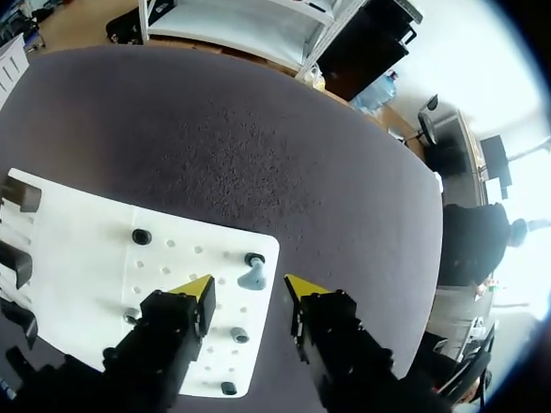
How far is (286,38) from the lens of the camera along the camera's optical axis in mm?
1049

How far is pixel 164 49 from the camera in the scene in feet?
0.469

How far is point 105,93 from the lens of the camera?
114 millimetres

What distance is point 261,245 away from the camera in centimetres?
14.7

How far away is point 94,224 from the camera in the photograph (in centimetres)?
9.9

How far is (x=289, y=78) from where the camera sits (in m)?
0.196

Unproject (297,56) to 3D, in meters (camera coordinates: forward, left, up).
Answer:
(1.037, -0.172, 0.988)

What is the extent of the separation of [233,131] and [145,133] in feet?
0.247

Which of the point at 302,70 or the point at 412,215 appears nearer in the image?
the point at 412,215

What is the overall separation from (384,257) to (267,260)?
0.152 metres

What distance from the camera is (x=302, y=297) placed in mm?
86

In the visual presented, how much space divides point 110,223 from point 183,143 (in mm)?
86

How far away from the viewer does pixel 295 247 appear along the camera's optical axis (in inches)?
6.45

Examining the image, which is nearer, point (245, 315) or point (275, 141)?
point (245, 315)

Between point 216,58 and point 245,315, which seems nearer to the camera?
point 245,315

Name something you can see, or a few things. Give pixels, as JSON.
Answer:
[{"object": "small grey-blue earbud", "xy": [251, 278]}]

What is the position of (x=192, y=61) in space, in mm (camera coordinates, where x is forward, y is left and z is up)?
(154, 82, 154)

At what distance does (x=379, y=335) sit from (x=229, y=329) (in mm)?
200
